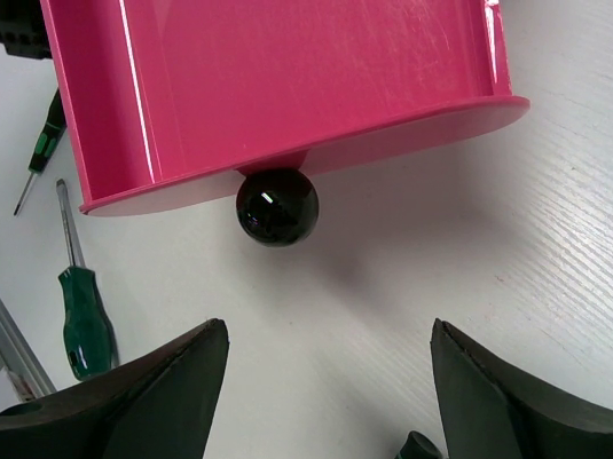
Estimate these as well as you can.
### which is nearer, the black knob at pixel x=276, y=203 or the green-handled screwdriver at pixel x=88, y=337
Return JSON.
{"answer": "black knob"}

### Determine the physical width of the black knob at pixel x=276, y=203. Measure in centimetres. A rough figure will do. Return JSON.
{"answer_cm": 3}

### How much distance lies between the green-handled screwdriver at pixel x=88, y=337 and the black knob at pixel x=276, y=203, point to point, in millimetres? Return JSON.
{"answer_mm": 266}

